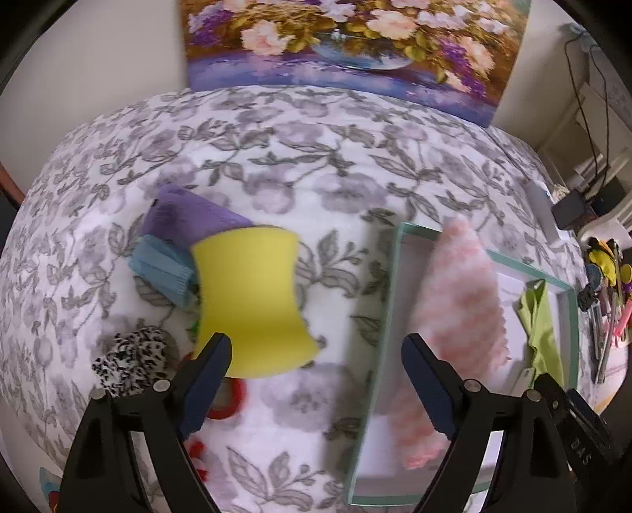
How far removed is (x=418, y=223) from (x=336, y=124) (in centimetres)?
17.7

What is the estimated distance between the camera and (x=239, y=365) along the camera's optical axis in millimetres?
128

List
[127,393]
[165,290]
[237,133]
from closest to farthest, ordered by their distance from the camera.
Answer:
[127,393]
[165,290]
[237,133]

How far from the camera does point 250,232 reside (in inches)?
6.22

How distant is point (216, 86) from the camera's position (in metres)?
0.33

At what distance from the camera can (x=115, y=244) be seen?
0.21 metres

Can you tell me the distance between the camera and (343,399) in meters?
0.17

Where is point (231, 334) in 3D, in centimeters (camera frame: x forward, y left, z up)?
(13.0, 4.8, -3.6)

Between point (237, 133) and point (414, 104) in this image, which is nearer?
point (237, 133)

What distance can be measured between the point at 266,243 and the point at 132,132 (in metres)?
0.39

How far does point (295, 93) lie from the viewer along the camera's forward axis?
31.8 cm

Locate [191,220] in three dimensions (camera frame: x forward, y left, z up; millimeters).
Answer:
(176, 100, 41)

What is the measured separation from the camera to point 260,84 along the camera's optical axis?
12.97 inches

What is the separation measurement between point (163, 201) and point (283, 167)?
134 mm

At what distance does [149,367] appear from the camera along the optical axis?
148 millimetres

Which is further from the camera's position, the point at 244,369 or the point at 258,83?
the point at 258,83

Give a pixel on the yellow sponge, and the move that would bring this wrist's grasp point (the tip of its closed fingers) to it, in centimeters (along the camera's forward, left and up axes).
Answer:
[251,304], offset (0.7, 3.7, 1.5)

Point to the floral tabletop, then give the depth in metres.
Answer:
(316, 166), 0.252 metres

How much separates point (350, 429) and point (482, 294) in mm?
147
